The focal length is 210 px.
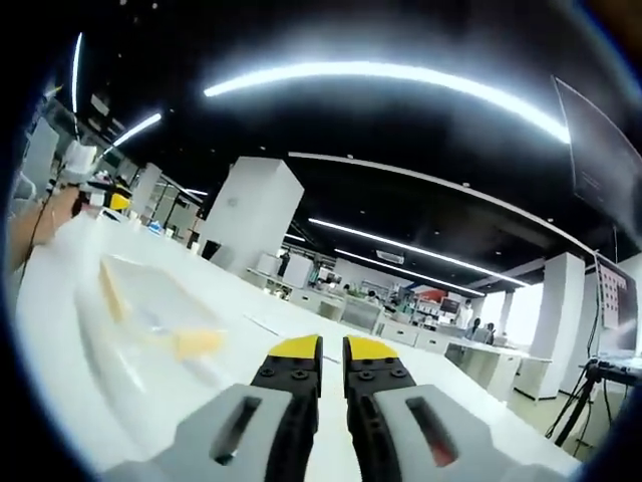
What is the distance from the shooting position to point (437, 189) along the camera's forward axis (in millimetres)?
2775

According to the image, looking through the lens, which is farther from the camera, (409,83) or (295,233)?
(295,233)

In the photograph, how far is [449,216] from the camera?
3.20 meters

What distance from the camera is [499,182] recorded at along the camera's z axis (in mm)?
2055

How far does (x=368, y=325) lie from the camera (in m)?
2.11

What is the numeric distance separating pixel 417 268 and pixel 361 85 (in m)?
4.25

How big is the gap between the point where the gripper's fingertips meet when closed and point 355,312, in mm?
2165

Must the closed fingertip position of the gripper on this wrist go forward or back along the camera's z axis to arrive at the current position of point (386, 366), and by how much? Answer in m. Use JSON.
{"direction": "back", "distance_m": 0.050}

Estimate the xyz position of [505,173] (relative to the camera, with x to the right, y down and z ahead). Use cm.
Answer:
(213.4, -88.3, 187.0)

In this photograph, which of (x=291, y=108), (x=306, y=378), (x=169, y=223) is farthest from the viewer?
(x=169, y=223)

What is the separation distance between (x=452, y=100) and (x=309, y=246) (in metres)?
4.41

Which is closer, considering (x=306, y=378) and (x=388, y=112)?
(x=306, y=378)

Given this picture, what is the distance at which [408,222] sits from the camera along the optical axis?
3919 mm

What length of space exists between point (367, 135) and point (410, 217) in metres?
1.90

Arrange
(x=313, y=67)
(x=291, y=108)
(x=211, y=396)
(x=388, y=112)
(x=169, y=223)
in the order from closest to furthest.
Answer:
(x=211, y=396) → (x=313, y=67) → (x=388, y=112) → (x=291, y=108) → (x=169, y=223)

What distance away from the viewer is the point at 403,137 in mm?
2200

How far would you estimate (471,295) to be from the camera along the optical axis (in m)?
4.90

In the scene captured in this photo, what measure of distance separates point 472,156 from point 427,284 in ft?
11.59

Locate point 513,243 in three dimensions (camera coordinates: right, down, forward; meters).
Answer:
(3.419, -0.018, 2.946)

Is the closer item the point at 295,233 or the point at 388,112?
the point at 388,112

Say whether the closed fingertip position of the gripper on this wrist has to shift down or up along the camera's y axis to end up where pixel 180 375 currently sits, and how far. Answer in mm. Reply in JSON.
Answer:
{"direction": "down", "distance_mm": 95}

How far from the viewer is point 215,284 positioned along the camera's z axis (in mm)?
762

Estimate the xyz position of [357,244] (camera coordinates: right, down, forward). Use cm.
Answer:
(59.4, 0.1, 505.8)

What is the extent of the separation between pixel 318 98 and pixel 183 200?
4788mm

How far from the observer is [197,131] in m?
3.12

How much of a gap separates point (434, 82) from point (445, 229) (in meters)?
2.94

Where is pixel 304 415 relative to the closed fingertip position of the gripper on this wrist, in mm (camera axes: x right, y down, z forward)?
(-19, -7, -82)
